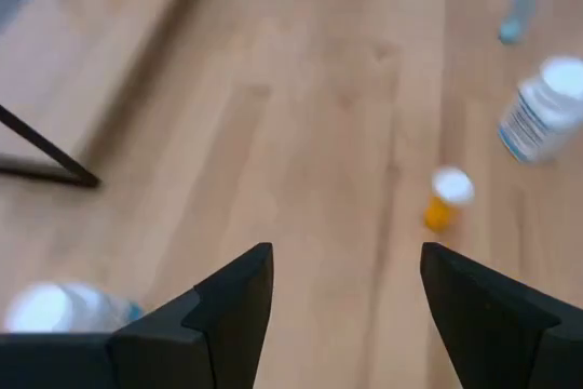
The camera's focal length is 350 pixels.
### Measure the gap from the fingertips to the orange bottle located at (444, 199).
0.170 metres

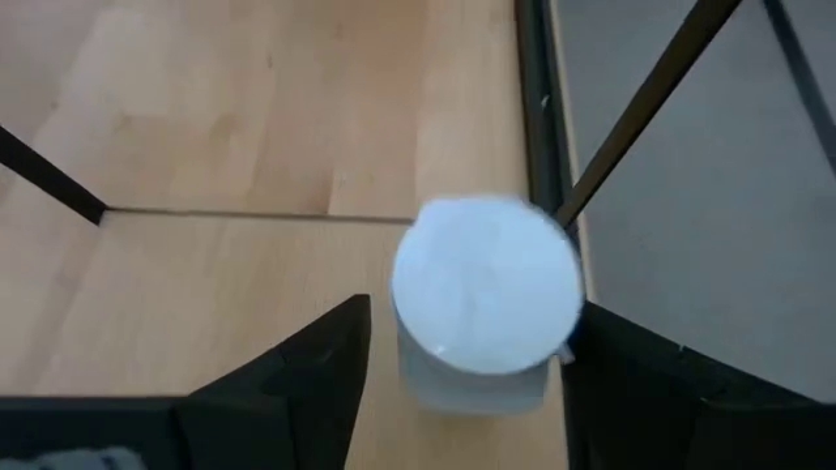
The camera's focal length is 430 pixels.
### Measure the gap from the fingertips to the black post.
0.071 metres

